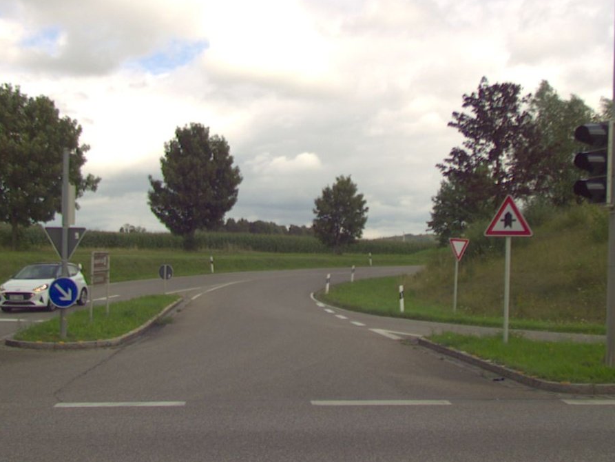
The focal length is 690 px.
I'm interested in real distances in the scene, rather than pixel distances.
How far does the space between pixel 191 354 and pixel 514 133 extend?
2752 cm

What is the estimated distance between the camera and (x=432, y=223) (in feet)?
258

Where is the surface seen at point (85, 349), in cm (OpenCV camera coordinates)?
(-425, 220, 1279)

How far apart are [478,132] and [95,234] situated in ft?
139

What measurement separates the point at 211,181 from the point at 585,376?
50.3 meters

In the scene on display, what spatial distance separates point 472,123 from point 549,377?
28060 millimetres

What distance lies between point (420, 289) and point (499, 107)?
10.7m

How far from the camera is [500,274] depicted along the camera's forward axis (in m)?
29.0

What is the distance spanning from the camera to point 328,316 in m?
23.3

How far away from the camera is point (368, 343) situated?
14.7 metres

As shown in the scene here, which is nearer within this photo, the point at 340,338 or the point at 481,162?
the point at 340,338

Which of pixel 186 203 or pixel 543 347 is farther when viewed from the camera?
pixel 186 203

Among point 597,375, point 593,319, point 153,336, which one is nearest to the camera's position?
point 597,375

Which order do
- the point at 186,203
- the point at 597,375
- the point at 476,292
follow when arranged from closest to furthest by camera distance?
the point at 597,375, the point at 476,292, the point at 186,203

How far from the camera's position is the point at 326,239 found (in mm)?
70927

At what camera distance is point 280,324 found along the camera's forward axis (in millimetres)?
19117

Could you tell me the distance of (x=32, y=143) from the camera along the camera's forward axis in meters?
41.8

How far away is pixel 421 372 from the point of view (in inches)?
407

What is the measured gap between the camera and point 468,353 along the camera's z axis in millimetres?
12432

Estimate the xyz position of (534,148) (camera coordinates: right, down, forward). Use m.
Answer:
(11.68, -4.12, 36.85)

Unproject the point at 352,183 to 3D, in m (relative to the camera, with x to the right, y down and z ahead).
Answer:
(4.67, -4.92, 73.56)

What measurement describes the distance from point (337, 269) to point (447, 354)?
44.7 m

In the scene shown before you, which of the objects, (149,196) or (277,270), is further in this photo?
(149,196)
